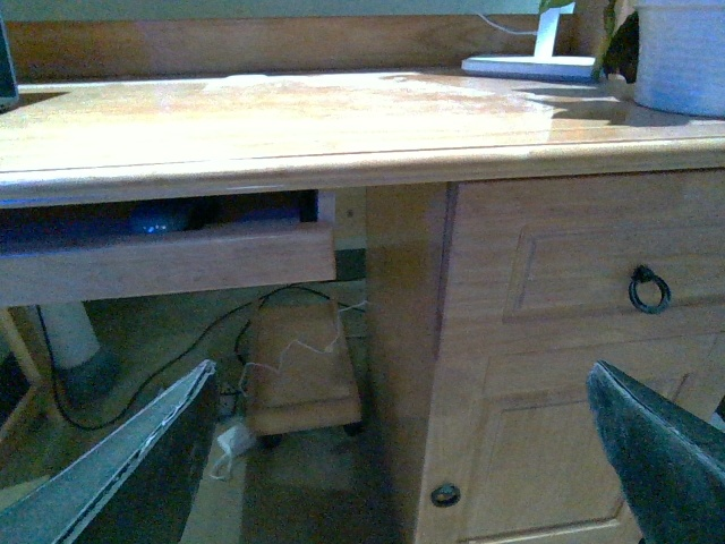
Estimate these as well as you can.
Query: so is the mouse at x=160, y=219 left of the tool tip or what
Result: Yes.
Query: What's the remaining forward stroke to the mouse at x=160, y=219 (cm)? No need to be exact. Leave out the unit.
Result: 24
